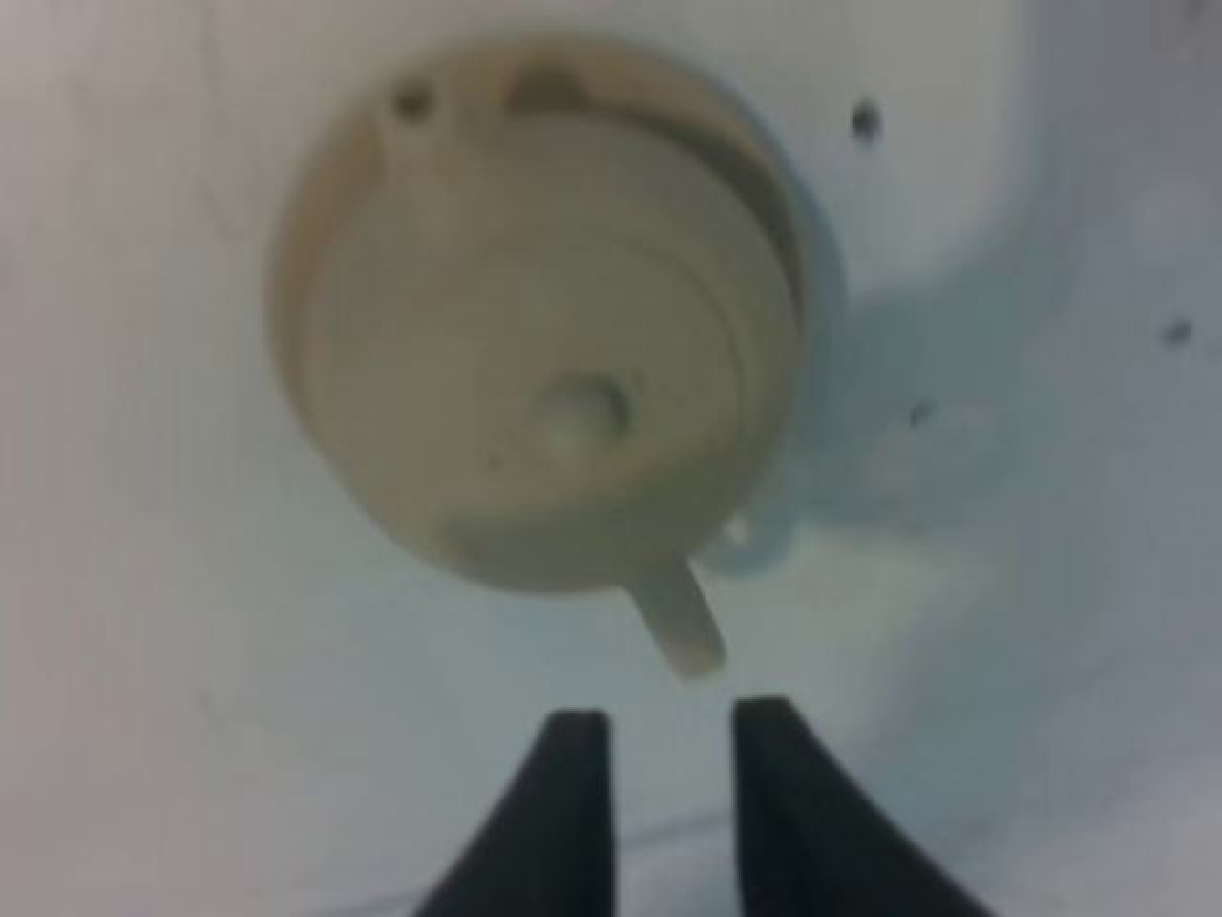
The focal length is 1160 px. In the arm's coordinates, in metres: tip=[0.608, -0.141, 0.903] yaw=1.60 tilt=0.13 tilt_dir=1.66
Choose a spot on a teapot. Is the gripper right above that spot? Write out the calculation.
Teapot: pixel (545, 363)
Where the gripper would land: (557, 472)
Error right in the picture ≈ -0.002 m
Error up in the picture ≈ 0.017 m
Picture right, in the arm's axes = (cos(yaw), sin(yaw)) = (cos(1.60), sin(1.60)) = (-0.029, 1.000)
Picture up, in the arm's axes = (-sin(yaw), cos(yaw)) = (-1.000, -0.029)
Move = error right × picture right + error up × picture up = -0.002 × (-0.029, 1.000) + 0.017 × (-1.000, -0.029) = (-0.017, -0.002) m
New position = tip + move = (0.608, -0.141) + (-0.017, -0.002) = (0.591, -0.143) m
Distance to move = √((-0.017)² + (-0.002)²) = 0.017 m
Lined up (within 0.02 m)? 0.017 < 0.02, so yes
